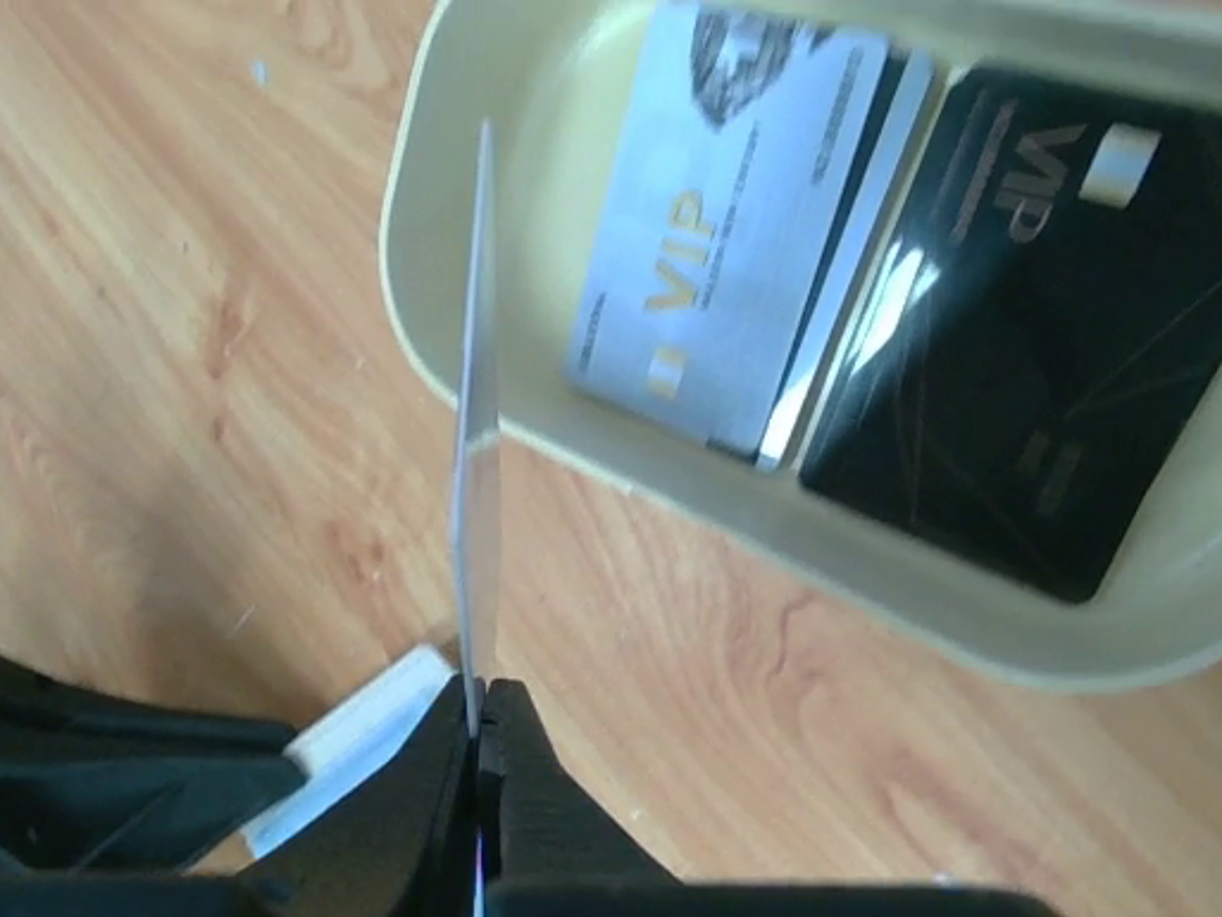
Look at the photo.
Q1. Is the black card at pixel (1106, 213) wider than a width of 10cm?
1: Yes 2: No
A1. 2

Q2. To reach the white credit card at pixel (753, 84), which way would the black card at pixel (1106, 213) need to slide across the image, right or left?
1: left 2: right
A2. 1

